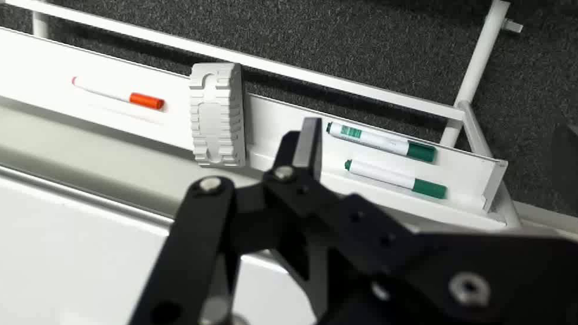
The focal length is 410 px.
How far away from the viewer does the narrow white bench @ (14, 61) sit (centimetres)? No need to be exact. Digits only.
61
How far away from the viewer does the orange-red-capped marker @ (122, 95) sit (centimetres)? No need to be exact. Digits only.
58
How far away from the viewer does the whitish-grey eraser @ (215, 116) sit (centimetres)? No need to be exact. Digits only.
50
